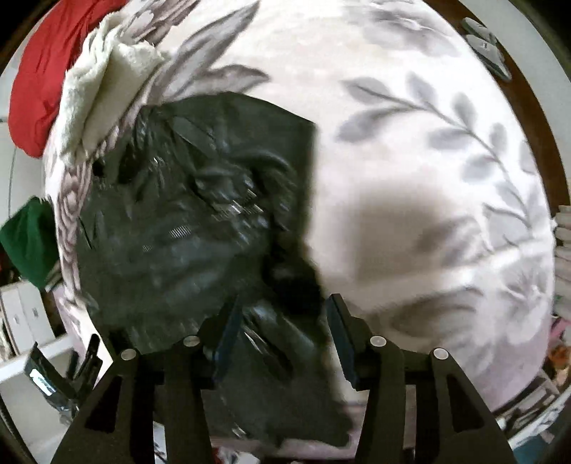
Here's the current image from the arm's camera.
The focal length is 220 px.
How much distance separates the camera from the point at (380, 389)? 1.9 inches.
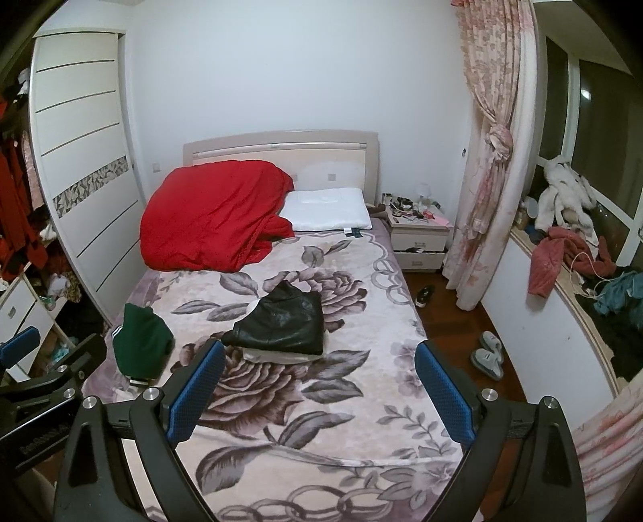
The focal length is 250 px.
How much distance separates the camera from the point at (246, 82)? 41.3 inches.
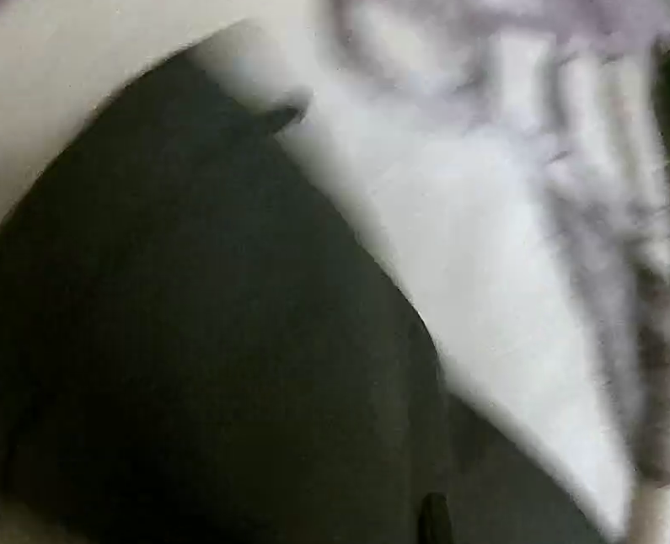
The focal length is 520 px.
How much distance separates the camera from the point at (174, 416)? 3.3 inches.
